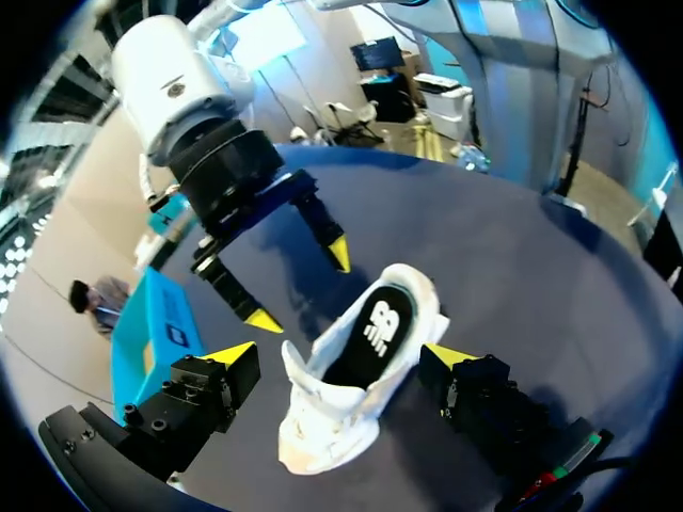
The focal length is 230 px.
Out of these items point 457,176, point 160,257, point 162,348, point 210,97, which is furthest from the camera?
point 160,257

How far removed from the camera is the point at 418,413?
216 millimetres

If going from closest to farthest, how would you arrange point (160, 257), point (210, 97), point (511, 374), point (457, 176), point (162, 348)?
point (210, 97), point (511, 374), point (162, 348), point (457, 176), point (160, 257)

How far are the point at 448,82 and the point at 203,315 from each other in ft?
7.148

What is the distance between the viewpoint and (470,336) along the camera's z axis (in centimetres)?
24.2

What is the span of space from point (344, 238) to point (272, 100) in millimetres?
2106

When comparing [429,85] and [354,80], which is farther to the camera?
[354,80]

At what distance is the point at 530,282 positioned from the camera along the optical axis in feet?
0.770

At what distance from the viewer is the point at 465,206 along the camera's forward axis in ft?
1.138

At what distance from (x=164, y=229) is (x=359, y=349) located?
160.6 centimetres

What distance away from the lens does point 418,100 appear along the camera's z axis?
2.010m

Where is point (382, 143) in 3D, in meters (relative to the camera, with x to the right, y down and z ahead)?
(0.419, -1.153, 1.969)

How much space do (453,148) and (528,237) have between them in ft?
5.678

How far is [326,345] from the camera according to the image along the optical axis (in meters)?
0.215

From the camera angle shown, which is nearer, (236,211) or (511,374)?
(236,211)

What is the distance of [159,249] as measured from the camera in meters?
1.280

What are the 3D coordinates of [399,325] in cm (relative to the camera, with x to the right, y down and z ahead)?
(6.1, 6.6, 21.9)

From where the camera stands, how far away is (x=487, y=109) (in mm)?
478

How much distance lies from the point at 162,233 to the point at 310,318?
1.494 metres

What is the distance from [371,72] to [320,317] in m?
2.671

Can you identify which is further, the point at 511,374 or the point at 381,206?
the point at 381,206

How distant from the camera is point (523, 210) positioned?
291 mm

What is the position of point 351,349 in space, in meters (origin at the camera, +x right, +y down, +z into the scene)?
(0.014, 0.102, 0.247)
